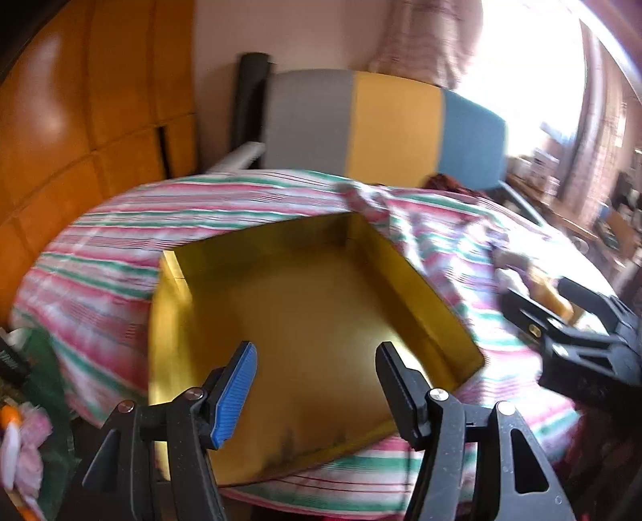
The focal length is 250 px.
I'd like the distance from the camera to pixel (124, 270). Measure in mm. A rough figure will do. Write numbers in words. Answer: Three hundred eighteen millimetres
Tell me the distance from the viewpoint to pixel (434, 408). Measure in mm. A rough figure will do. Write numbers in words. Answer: Sixty-nine millimetres
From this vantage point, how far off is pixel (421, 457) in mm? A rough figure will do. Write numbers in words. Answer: One hundred fifty-seven millimetres
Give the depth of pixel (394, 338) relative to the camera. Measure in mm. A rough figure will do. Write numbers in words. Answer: Two hundred fifty-five millimetres
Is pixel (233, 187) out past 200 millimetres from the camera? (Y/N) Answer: Y
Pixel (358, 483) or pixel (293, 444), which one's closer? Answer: Pixel (358, 483)
